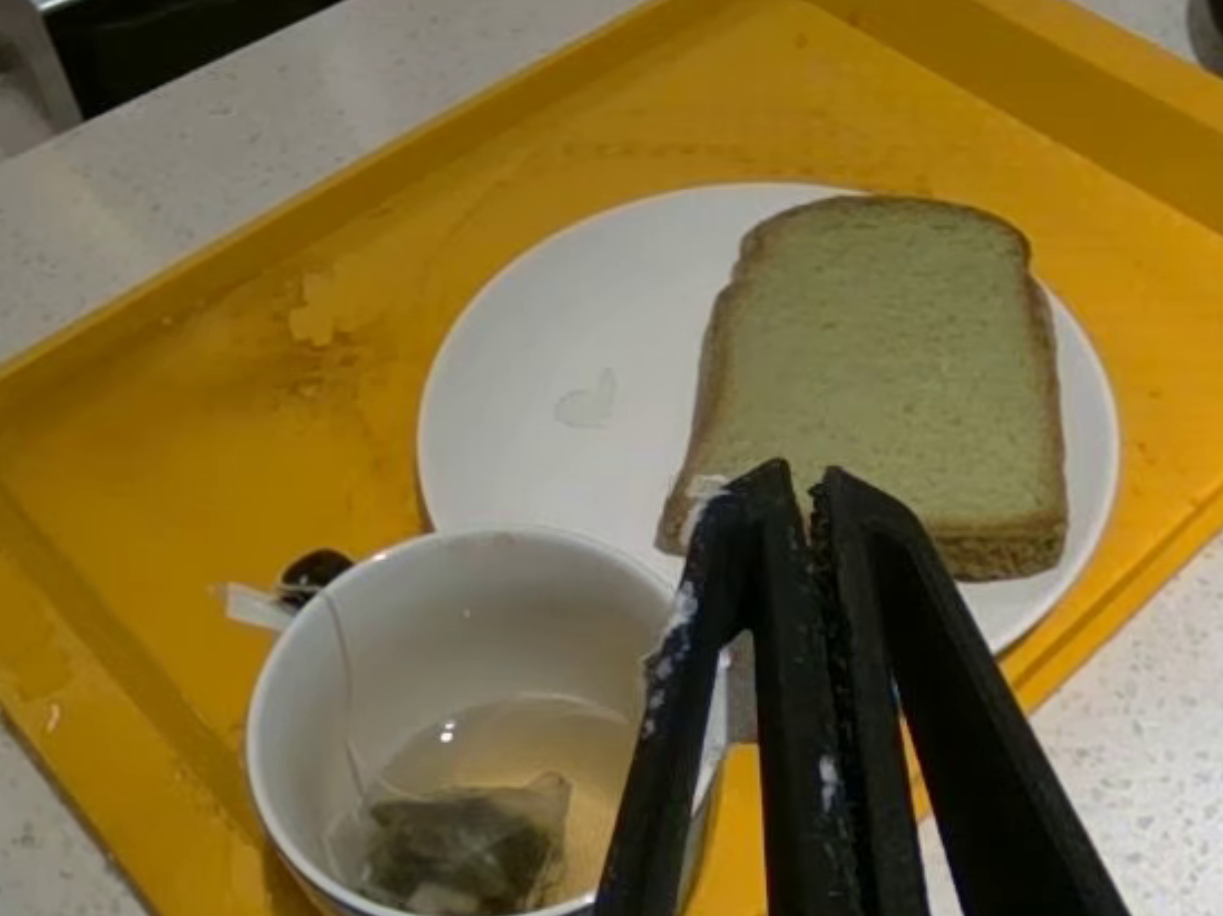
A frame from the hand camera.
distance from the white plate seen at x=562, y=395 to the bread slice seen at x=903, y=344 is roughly 10.3 cm
